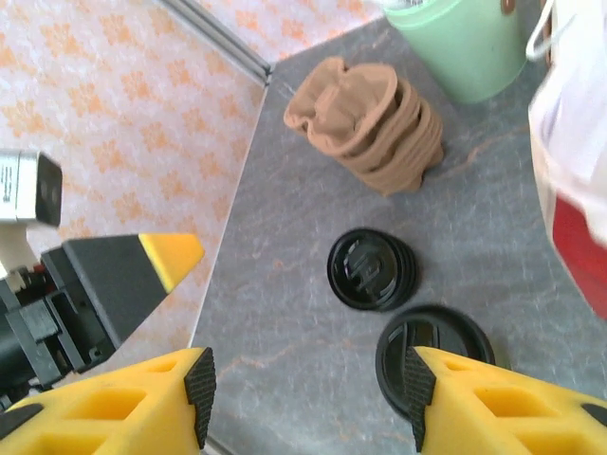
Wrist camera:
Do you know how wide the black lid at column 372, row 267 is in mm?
96 mm
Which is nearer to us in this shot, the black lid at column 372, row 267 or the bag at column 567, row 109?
the bag
